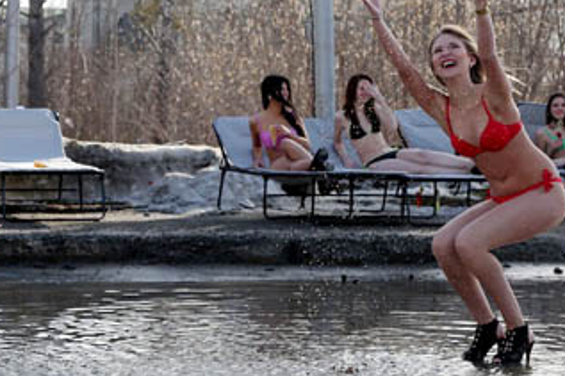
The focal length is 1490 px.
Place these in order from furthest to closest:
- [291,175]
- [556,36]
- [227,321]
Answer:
1. [556,36]
2. [291,175]
3. [227,321]

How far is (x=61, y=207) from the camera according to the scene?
14.0m

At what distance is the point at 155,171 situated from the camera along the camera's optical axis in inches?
613

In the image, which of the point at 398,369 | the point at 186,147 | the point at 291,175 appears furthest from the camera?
the point at 186,147

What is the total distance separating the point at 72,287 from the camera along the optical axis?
944 cm

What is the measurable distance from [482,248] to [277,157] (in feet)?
21.7

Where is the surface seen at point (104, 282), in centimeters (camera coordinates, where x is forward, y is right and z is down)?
(982, -118, 63)

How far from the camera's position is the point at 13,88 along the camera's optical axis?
2069 centimetres

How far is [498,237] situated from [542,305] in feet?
7.28

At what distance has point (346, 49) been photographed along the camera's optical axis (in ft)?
68.4

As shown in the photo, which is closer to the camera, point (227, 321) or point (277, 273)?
point (227, 321)

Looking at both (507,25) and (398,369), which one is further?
(507,25)

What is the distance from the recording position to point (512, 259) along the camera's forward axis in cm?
1127

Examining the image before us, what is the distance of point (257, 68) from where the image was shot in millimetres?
21313

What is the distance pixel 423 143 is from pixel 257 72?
6738 millimetres

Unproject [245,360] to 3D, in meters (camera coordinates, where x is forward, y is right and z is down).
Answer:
(6.58, -0.17, 0.76)

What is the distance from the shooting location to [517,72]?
21013mm

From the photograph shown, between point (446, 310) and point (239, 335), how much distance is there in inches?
62.7

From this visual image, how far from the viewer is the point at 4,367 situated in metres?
6.24

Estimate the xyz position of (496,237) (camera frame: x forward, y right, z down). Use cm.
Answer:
(668, 94, 22)

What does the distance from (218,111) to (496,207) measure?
1456 centimetres

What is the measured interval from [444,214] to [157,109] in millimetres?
12008

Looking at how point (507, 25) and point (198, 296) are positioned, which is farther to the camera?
point (507, 25)
